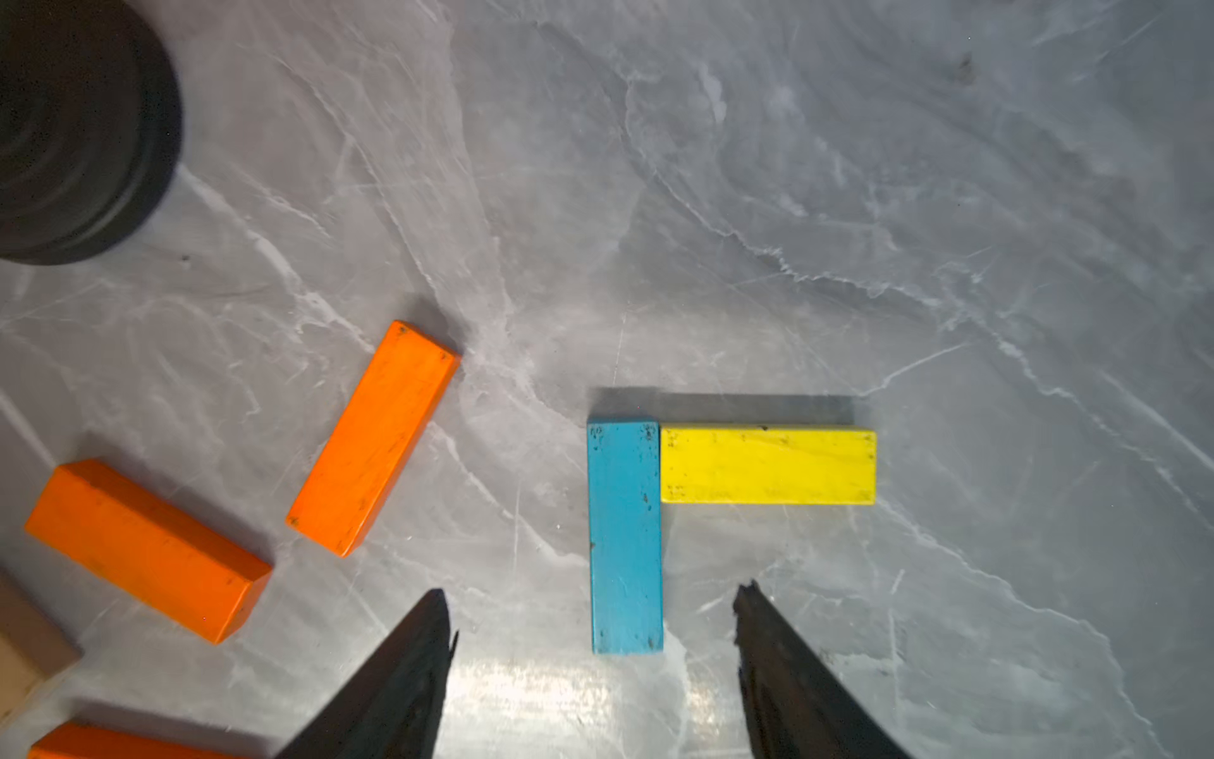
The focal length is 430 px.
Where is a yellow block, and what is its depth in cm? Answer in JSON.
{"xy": [723, 465], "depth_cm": 17.5}
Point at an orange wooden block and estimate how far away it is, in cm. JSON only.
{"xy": [398, 393], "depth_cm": 17.3}
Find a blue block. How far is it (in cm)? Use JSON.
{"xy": [621, 444], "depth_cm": 17.4}
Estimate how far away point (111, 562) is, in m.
0.17
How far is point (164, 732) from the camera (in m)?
0.19
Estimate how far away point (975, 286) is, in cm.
19.2
